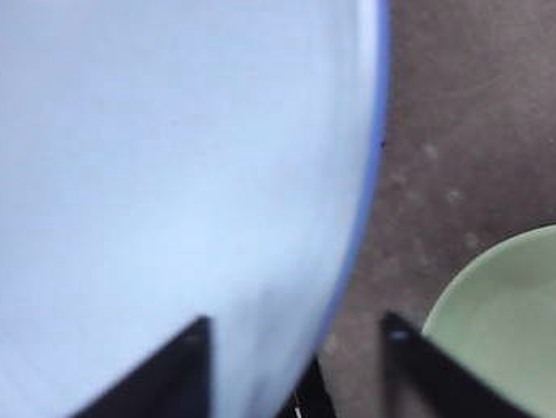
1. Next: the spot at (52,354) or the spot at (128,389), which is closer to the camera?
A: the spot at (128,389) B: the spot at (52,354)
A
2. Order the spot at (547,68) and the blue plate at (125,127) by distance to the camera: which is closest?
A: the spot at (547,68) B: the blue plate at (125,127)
B
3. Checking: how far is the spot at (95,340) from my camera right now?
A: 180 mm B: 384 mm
A
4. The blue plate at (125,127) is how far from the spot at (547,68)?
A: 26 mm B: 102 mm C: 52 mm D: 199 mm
D
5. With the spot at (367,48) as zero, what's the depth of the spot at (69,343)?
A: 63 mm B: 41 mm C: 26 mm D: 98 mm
A
